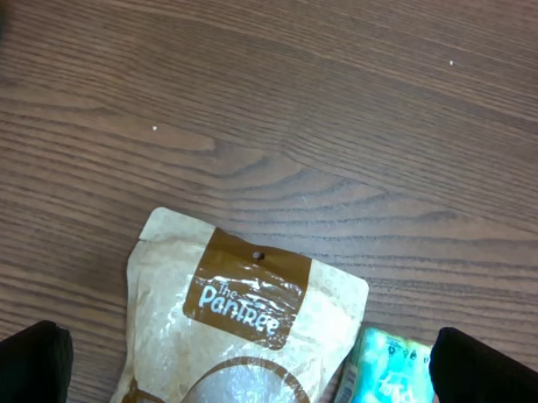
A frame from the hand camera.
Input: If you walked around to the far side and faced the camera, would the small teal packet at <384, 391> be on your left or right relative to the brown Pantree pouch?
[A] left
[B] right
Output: [A] left
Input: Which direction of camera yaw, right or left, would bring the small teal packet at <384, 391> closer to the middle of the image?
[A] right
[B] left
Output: [A] right
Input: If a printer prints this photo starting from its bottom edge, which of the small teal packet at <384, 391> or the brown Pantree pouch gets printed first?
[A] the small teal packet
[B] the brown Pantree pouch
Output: [A] the small teal packet
